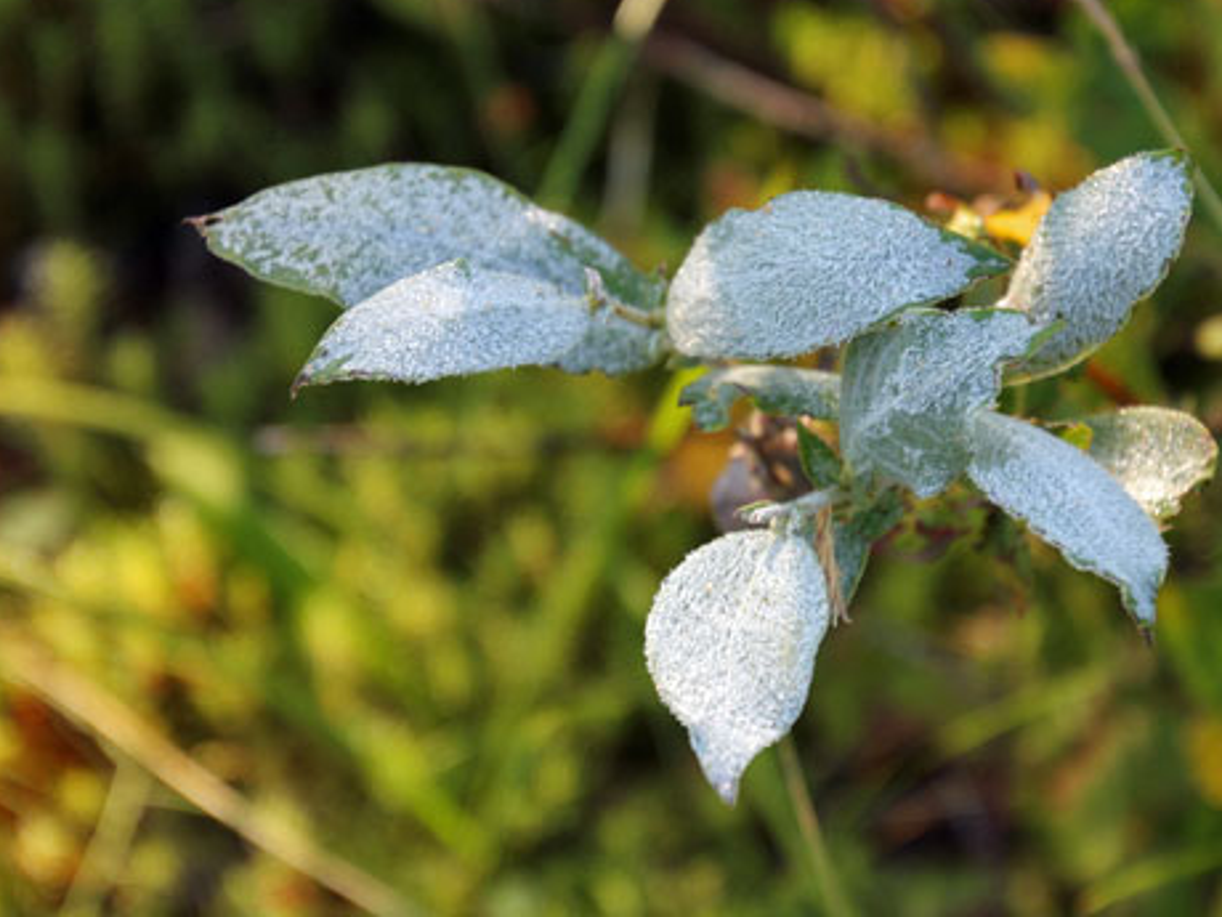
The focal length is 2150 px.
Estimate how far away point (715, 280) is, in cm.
20.8
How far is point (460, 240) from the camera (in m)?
0.220
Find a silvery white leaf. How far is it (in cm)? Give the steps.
Pixel: (413, 235)
Endpoints: (200, 219), (657, 283)
Span in pixels = sqrt((657 - 200)^2 + (283 - 219)^2) = 461 px
Actual span ≈ 4.6 cm
Distance from the camera = focal length * actual span / span in pixels = 2150 * 4.6 / 461 = 21.5 cm
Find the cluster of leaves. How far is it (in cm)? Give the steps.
Pixel: (777, 306)
Endpoints: (211, 243), (1207, 466)
Span in pixels = sqrt((1207 - 211)^2 + (466 - 243)^2) = 1021 px
Actual span ≈ 9.7 cm
Distance from the camera = focal length * actual span / span in pixels = 2150 * 9.7 / 1021 = 20.4 cm
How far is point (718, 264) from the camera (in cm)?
20.8
